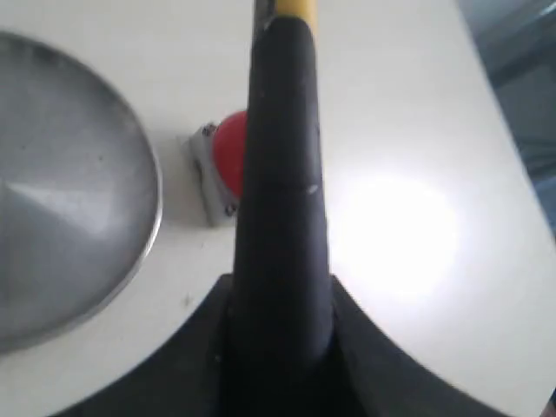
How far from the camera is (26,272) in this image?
0.271 metres

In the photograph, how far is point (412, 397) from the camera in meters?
0.064

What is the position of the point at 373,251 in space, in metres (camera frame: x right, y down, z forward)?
(0.107, 0.068, 0.469)

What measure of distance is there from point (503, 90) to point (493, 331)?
49.54 inches

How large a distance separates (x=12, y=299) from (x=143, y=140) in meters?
0.140

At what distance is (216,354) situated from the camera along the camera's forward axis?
7.4 cm

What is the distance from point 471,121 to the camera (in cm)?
72.0

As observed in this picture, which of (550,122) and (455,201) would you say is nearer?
(455,201)

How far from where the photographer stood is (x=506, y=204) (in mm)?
694

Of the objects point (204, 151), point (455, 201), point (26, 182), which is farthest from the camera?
point (455, 201)

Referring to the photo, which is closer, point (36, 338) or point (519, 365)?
point (36, 338)

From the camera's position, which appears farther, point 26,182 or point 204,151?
point 204,151

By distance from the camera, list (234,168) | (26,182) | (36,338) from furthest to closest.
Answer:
(234,168) > (26,182) > (36,338)

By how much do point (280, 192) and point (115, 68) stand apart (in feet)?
1.054

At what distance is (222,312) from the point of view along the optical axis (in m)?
0.088

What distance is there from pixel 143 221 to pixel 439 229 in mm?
394

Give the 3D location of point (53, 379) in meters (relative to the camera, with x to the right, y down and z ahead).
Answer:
(-0.134, 0.115, 0.260)

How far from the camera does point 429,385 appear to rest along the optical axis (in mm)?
65

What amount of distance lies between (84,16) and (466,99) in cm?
61.5

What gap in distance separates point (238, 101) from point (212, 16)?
9.7 cm

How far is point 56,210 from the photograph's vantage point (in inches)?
11.55

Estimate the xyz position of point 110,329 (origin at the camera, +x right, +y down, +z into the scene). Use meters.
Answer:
(-0.110, 0.094, 0.288)

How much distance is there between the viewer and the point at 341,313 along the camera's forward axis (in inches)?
3.47
